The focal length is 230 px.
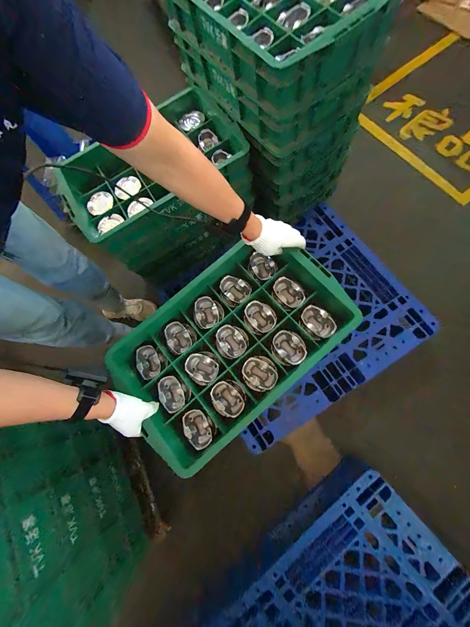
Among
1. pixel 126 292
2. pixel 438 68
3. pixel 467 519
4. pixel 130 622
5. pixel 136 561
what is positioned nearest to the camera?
pixel 130 622

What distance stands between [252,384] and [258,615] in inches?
25.46

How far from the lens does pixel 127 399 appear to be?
46.7 cm

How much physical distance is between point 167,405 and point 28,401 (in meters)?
0.255

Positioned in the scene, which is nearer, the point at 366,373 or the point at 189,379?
the point at 189,379

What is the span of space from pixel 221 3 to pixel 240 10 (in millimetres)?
57

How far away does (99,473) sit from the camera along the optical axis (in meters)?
0.645

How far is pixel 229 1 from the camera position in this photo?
535mm

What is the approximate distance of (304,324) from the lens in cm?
55.1

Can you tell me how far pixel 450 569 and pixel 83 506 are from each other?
3.310 ft

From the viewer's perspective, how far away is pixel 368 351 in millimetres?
816

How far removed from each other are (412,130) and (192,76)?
1099 mm

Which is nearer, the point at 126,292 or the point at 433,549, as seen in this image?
the point at 433,549

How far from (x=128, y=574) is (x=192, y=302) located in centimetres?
63.9

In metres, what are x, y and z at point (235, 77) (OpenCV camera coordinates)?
(0.000, -0.546, 0.538)

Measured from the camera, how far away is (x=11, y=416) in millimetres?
337

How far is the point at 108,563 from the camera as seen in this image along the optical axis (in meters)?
0.527

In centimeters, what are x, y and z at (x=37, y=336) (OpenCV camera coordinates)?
(-53.8, 6.3, 63.3)

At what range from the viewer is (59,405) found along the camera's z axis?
37.7cm

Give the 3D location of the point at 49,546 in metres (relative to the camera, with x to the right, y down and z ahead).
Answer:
(-0.378, 0.474, 0.473)

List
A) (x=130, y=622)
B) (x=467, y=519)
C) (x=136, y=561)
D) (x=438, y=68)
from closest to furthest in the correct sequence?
(x=130, y=622) → (x=136, y=561) → (x=467, y=519) → (x=438, y=68)

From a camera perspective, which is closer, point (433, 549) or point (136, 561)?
point (136, 561)

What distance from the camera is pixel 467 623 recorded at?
1.937ft
